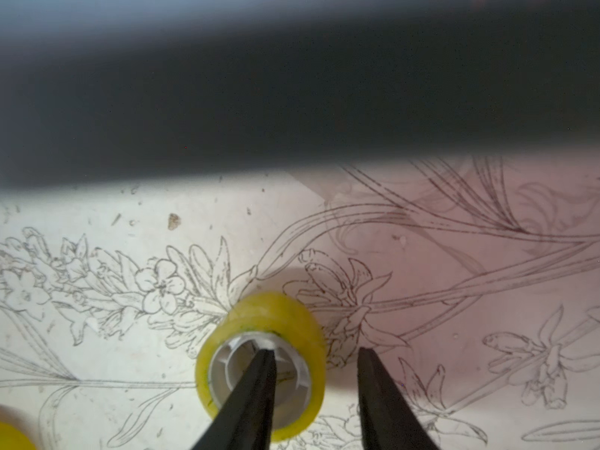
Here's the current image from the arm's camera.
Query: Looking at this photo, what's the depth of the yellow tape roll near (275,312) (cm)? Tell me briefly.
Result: Its depth is about 9.1cm.
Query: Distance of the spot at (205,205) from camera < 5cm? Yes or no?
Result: no
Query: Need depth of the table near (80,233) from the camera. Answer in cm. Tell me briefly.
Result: It's about 10.8cm away.
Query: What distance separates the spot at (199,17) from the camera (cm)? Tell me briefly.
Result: The camera is 8.6cm from the spot at (199,17).
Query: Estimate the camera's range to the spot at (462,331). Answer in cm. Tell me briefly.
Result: Roughly 9.3cm.
